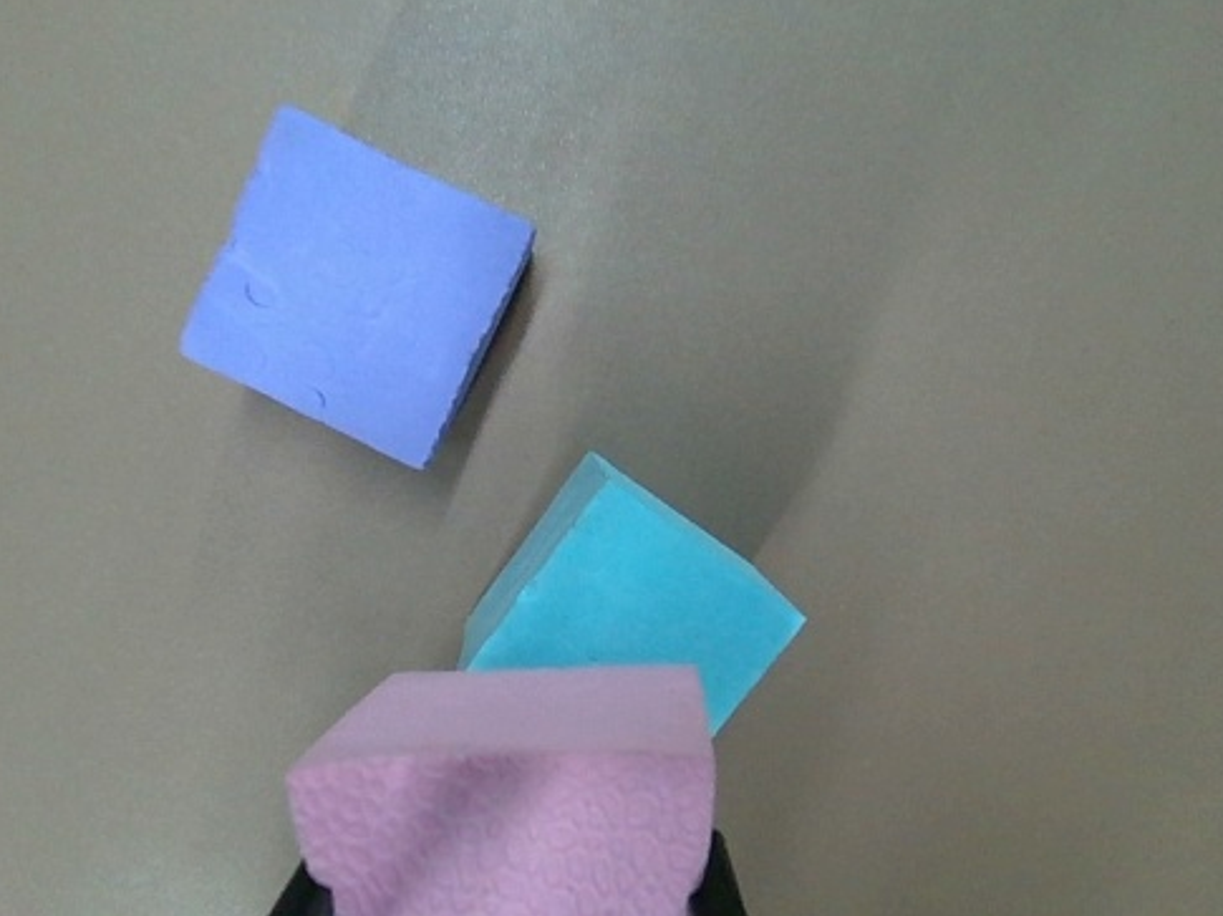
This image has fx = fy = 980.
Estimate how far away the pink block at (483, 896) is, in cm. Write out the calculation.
True size ≈ 5.0 cm
Edge pixels: (337, 901), (690, 891)
Apparent size = √((690 − 337)² + (901 − 891)²) = 353 px
Depth = focal length × true size ÷ apparent size = 980 × 5.0 ÷ 353 = 13.9 cm
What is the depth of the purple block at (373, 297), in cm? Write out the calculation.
True size ≈ 5.9 cm
Edge pixels: (232, 229), (484, 350)
Apparent size = √((484 − 232)² + (350 − 229)²) = 280 px
Depth = focal length × true size ÷ apparent size = 980 × 5.9 ÷ 280 = 20.6 cm
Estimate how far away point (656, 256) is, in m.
0.268
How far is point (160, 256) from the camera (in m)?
0.261
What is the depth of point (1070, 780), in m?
0.304
